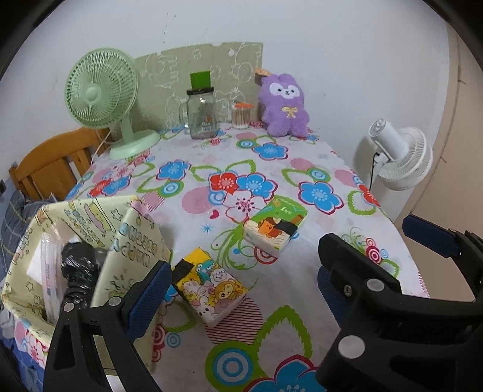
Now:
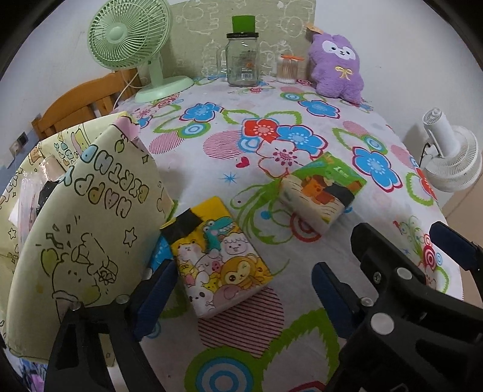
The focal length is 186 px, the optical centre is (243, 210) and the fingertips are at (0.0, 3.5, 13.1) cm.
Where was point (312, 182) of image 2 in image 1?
[265, 223]
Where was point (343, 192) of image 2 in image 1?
[288, 226]
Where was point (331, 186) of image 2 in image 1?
[279, 223]
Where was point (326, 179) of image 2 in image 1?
[275, 218]
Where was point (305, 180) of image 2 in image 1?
[259, 222]
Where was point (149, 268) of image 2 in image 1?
[163, 301]
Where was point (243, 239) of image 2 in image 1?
[223, 271]
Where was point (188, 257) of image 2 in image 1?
[190, 289]
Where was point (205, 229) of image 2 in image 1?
[197, 269]
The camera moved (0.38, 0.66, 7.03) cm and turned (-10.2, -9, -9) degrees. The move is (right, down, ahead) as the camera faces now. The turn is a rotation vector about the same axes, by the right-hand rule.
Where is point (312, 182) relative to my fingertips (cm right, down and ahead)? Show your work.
Same point in image 1: (265, 223)
Lens distortion: too large to triangulate
Estimated depth ≈ 14.8 cm
Right of the camera ≈ 5.8 cm
Down from the camera ≈ -2.4 cm
Offset = (right, down, depth) - fingertips = (5.8, -2.4, 14.8) - (0.0, 3.5, 13.1) = (5.8, -5.9, 1.7) cm
Is that point where the fingertips would close? no
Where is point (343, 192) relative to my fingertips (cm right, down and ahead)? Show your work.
Same point in image 1: (288, 226)
Lens distortion: too large to triangulate
Estimated depth ≈ 13.8 cm
Right of the camera ≈ 8.3 cm
Down from the camera ≈ -1.5 cm
Offset = (right, down, depth) - fingertips = (8.3, -1.5, 13.8) - (0.0, 3.5, 13.1) = (8.3, -5.0, 0.7) cm
Is that point where the fingertips would close? no
